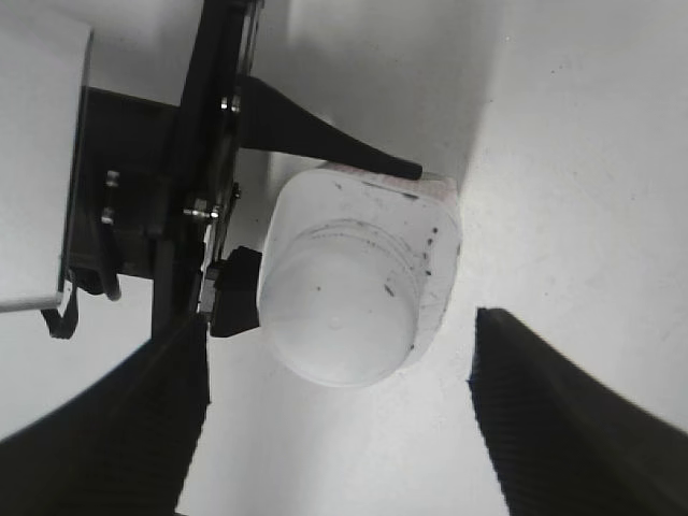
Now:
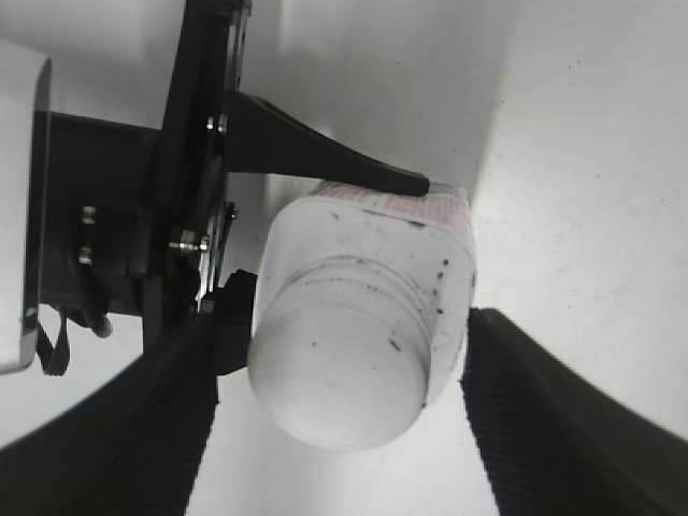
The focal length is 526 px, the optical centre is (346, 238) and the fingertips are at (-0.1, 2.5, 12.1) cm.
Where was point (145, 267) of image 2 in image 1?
[162, 228]
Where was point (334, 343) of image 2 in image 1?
[336, 288]
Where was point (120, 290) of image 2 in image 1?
[136, 252]
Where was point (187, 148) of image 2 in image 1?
[202, 124]
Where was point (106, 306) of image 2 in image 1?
[121, 268]
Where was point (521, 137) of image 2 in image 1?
[507, 134]
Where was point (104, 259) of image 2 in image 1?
[124, 220]
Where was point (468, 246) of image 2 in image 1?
[455, 219]
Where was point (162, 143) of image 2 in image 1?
[180, 118]
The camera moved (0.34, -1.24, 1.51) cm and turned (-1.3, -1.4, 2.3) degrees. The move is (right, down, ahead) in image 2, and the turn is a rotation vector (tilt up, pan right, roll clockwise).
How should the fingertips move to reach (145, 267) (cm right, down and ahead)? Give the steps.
Same point in image 1: (162, 228)
Lens distortion: small
With the camera's turn undone = (162, 228) rotated by (1.3, 1.4, -2.3) degrees = (176, 223)
Disparity in y = 223 - 267 = -44 px
Pixels from centre = 223 - 238 = -15 px
Depth = (focal length * move down - pixels from centre * move ahead) / disparity = (526 * (-1.24) - (-15) * 1.51) / (-44) = (-652.24 - (-22.65)) / (-44) = -629.59 / (-44) = 14.3 cm
Right of the camera = (x - centre x) * depth / focal length = (145 - 346) * 14.3 / 526 = -5.5 cm
Down from the camera = (y - centre y) * depth / focal length = (267 - 238) * 14.3 / 526 = 0.8 cm
From the fingertips = (right, down, depth) - fingertips = (-5.5, 0.8, 14.3) - (-0.1, 2.5, 12.1) = (-5.4, -1.7, 2.2) cm
Is that point where the fingertips would close? no
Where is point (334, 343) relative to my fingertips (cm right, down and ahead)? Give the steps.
Same point in image 1: (336, 288)
Lens distortion: small
With the camera's turn undone = (336, 288) rotated by (1.3, 1.4, -2.3) degrees = (351, 276)
Disparity in y = 276 - 343 = -67 px
Pixels from centre = 276 - 238 = 38 px
Depth = (focal length * move down - pixels from centre * move ahead) / disparity = (526 * (-1.24) - 38 * 1.51) / (-67) = (-652.24 - 57.38) / (-67) = -709.62 / (-67) = 10.6 cm
Right of the camera = (x - centre x) * depth / focal length = (334 - 346) * 10.6 / 526 = -0.2 cm
Down from the camera = (y - centre y) * depth / focal length = (343 - 238) * 10.6 / 526 = 2.1 cm
From the fingertips = (right, down, depth) - fingertips = (-0.2, 2.1, 10.6) - (-0.1, 2.5, 12.1) = (-0.1, -0.4, -1.5) cm
Is that point where the fingertips would close? maybe
